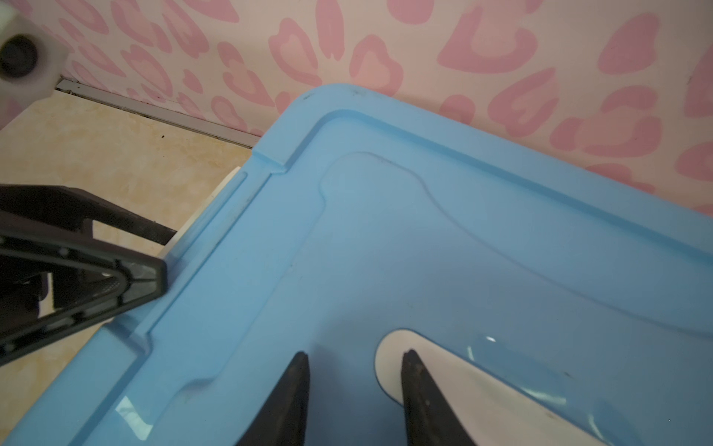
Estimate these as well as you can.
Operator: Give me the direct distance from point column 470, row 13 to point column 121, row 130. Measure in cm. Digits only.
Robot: 50.4
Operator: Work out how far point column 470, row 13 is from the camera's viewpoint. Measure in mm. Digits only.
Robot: 188
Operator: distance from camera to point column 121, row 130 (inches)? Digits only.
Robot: 15.7
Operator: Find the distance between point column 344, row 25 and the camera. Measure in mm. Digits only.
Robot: 227
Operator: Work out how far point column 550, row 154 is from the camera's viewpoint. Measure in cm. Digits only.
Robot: 25.5
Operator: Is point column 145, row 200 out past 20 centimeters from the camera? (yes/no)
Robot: yes
